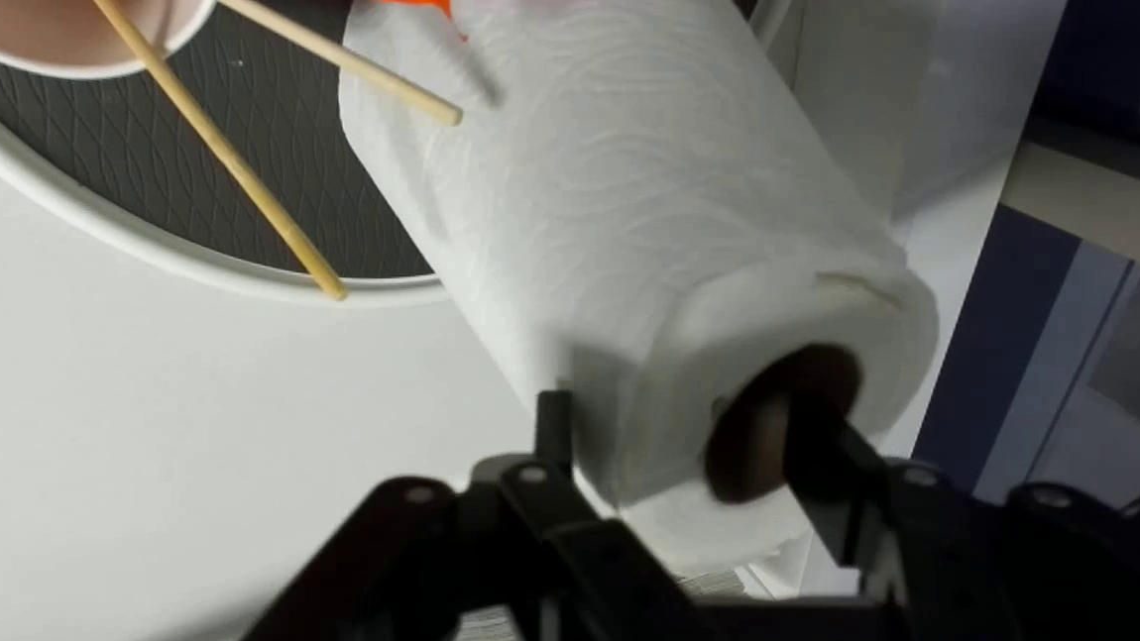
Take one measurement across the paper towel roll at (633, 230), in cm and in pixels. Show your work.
Physical size ≈ 9.6 cm
Edge pixels: (480, 336), (803, 115)
Size in the image = √((803 - 480)² + (336 - 115)²) = 391 px
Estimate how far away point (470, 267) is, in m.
0.188
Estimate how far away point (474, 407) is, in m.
0.521
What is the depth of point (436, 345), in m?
0.476
